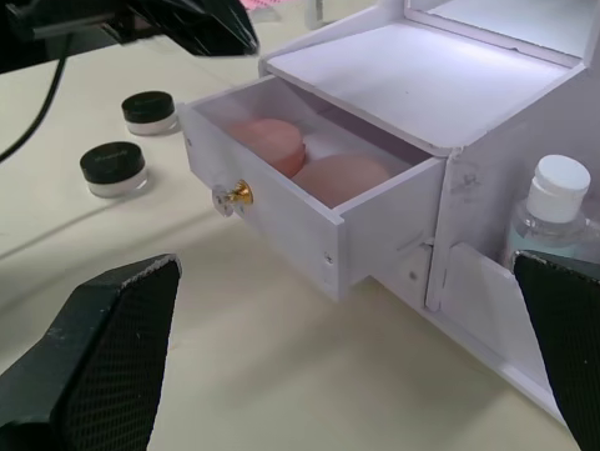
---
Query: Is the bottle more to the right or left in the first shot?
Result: Right.
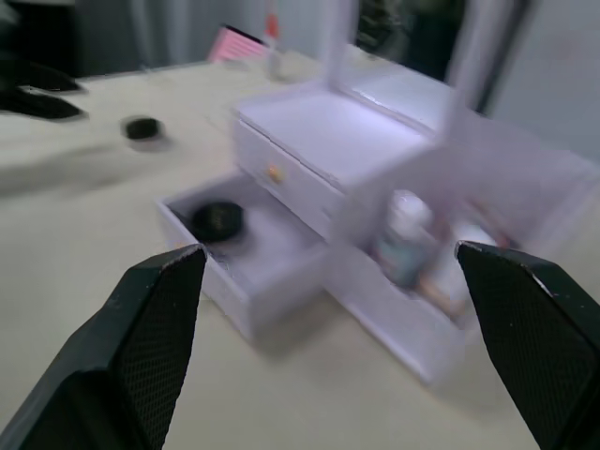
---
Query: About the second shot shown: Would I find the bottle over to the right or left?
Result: Right.
